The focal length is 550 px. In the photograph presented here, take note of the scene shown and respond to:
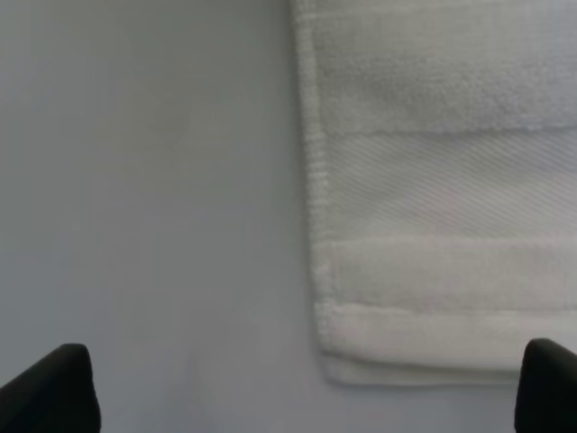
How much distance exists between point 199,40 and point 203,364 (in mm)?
102

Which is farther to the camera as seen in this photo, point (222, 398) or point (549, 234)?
point (222, 398)

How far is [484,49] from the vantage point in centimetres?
13.1

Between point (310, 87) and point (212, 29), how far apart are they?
3.0 centimetres

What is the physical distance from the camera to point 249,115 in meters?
0.150

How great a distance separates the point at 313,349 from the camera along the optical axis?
17.1cm

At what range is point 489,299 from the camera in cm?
15.0

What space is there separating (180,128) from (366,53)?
0.181 ft

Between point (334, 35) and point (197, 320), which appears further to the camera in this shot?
point (197, 320)

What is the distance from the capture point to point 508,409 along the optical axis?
0.166 metres

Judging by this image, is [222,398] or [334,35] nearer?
[334,35]

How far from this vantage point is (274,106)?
0.148 metres

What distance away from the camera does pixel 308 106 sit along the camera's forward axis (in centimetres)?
14.5

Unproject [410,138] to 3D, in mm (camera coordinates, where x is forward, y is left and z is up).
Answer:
(143, -31, 21)

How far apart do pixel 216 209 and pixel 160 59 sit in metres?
0.044

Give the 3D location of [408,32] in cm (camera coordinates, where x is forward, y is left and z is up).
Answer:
(13.3, -2.9, 4.5)

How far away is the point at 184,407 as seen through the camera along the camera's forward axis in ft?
0.620
